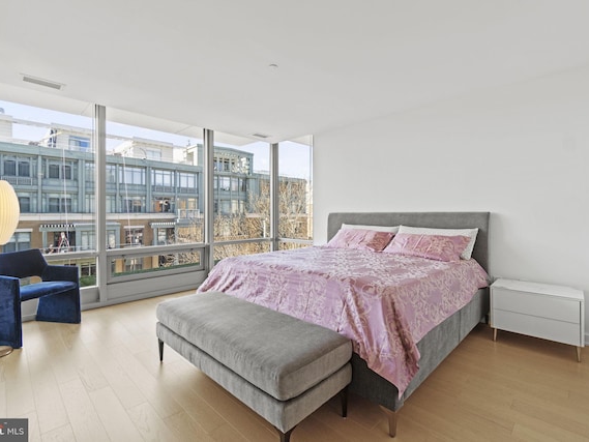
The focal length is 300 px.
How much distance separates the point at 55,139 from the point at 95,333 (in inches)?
92.1

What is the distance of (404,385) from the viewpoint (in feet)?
5.27

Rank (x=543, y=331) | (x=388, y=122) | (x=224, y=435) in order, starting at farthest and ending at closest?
(x=388, y=122), (x=543, y=331), (x=224, y=435)

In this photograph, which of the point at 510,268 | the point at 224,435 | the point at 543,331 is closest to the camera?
the point at 224,435

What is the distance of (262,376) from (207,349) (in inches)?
19.9

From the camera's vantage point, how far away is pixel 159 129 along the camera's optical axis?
4.35 meters

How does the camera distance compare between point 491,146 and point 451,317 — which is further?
point 491,146

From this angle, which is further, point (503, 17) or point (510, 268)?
point (510, 268)

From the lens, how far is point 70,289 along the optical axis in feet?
10.1

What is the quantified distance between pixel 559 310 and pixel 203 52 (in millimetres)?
3572

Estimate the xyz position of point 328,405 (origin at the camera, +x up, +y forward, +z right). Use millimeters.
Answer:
(-1136, 1856, 209)

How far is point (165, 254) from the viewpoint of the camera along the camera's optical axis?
14.3ft

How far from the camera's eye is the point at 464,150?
11.3ft

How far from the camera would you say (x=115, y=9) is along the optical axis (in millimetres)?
1923

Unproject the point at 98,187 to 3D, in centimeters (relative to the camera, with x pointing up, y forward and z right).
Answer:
(41, 369, -244)

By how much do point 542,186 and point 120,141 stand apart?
4866mm

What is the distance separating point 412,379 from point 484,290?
183 centimetres

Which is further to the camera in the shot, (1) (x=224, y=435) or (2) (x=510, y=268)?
(2) (x=510, y=268)

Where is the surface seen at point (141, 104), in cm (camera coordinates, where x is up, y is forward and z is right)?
(140, 356, -184)

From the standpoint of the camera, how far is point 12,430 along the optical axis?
158cm

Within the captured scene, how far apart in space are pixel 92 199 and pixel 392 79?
3.74 metres

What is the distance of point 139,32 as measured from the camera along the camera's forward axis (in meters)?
2.17

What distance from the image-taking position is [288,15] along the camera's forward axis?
78.8 inches
